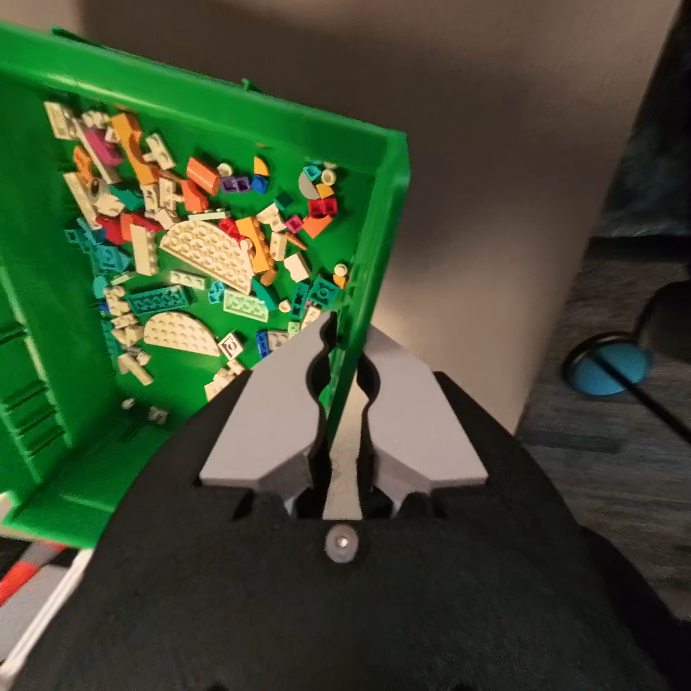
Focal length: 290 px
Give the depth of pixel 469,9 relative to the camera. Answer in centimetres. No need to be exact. 13 centimetres
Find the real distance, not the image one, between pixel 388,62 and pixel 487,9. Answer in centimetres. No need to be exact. 4 centimetres
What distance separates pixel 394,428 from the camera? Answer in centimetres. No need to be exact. 8 centimetres
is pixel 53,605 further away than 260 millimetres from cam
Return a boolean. True
